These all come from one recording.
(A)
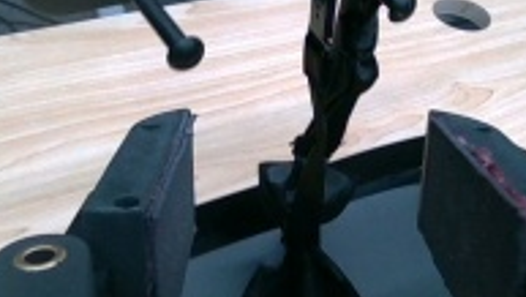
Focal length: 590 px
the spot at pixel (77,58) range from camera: 413 millimeters
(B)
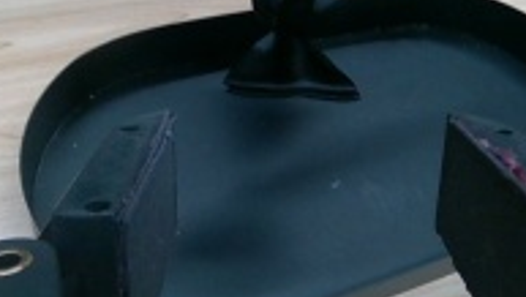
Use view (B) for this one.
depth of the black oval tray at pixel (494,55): 361 millimeters
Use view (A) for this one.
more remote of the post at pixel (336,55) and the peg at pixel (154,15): the post
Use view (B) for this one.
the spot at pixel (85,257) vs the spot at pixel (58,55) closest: the spot at pixel (85,257)
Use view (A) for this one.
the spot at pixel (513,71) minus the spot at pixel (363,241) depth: 122 millimeters
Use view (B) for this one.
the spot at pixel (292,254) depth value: 254 millimeters
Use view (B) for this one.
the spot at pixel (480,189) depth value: 89 millimeters
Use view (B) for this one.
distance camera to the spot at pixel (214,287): 240 millimeters
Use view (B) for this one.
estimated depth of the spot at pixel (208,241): 252 millimeters
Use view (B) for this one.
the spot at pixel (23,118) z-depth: 277 millimeters
